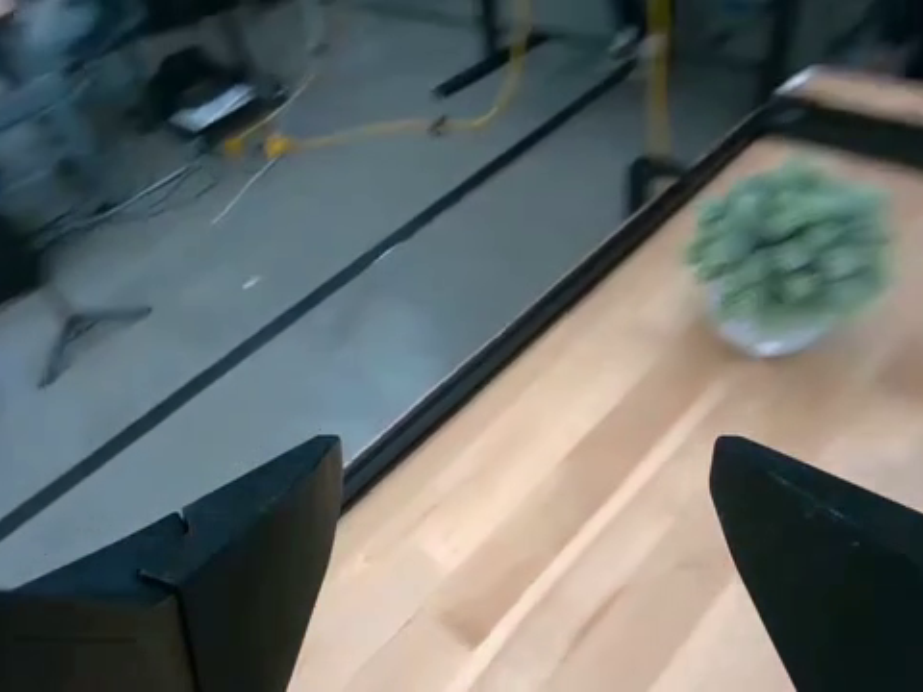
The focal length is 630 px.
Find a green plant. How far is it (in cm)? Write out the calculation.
Pixel: (789, 252)
Opposite edges: (706, 293), (885, 213)
Size in the image = sqrt((885 - 706)**2 + (293 - 213)**2) = 196 px
Physical size ~ 13.7 cm
Depth = focal length * physical size / size in the image = 630 * 13.7 / 196 = 44.0 cm
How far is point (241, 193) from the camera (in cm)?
259.8
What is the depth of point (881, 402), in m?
0.468
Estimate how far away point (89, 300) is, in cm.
223.9
